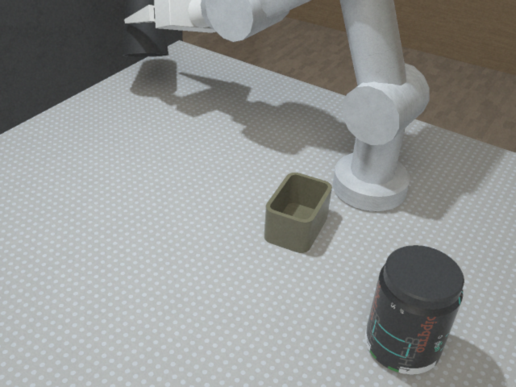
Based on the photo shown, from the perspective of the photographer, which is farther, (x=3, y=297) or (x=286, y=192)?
(x=286, y=192)

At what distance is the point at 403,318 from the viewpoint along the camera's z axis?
0.593 metres

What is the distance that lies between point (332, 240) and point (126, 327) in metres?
0.298

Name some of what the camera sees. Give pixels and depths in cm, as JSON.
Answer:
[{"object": "bin", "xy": [300, 205], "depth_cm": 86.2}]

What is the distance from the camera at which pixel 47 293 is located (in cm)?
71.6

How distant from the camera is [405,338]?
1.994 ft

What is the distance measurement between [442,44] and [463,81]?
28.7 centimetres

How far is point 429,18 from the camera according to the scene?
2.982m

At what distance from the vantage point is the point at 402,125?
77.0cm

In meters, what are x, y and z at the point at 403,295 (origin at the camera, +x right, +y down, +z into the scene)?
(0.143, 0.100, 0.583)

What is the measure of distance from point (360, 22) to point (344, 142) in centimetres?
29.3

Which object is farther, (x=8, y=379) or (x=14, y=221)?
(x=14, y=221)

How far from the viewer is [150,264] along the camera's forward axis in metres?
0.761

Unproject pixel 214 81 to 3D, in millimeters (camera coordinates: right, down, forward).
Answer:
(-85, -216, 1149)

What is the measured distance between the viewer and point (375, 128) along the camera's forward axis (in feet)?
2.574

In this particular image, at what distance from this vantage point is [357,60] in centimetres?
77.0

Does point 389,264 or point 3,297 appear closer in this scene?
point 389,264

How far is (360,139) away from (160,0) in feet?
1.221
